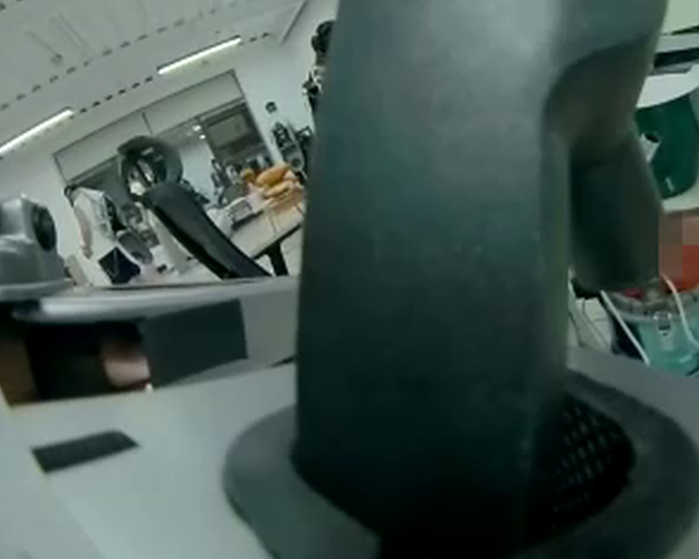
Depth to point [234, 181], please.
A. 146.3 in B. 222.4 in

B. 222.4 in

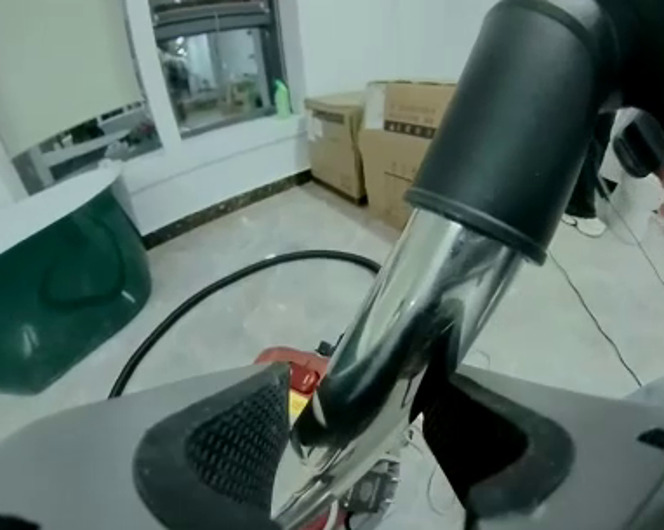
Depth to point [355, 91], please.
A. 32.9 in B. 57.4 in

B. 57.4 in

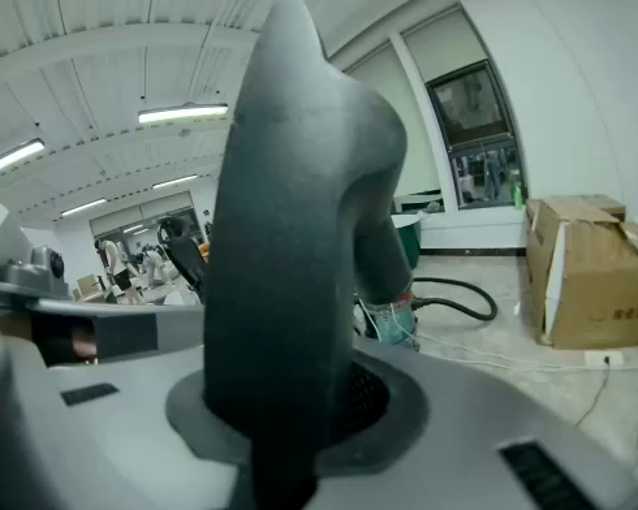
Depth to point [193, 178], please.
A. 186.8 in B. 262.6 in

A. 186.8 in

